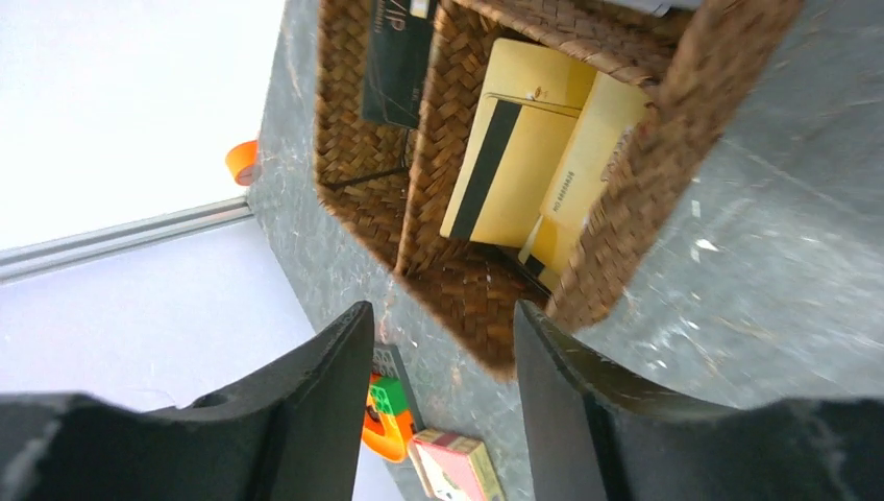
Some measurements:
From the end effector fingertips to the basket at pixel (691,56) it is 10.1 cm.
